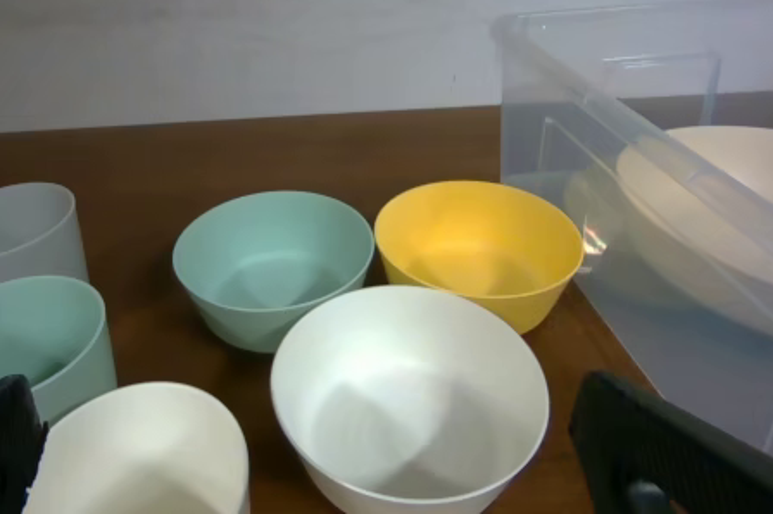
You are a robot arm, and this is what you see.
Which side of the gripper, right or left, faces away from the white cup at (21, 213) in the camera image? Format: JSON
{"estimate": "right"}
Which edge of the photo, left or right, is the white cup farther from? Format: JSON
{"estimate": "right"}
